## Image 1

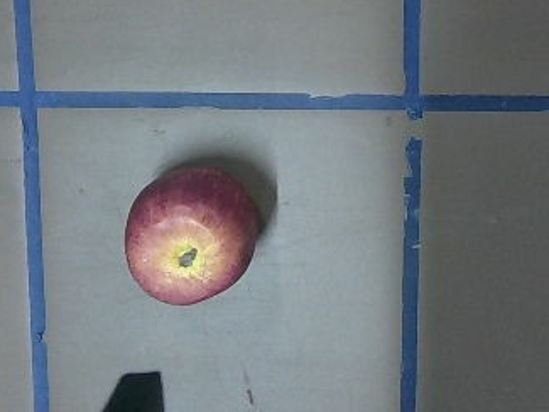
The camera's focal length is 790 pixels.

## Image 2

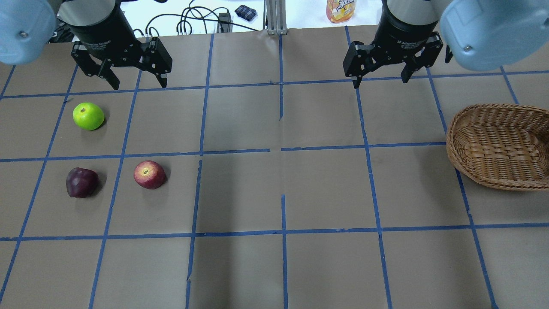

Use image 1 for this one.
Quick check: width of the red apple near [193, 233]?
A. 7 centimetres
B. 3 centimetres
A

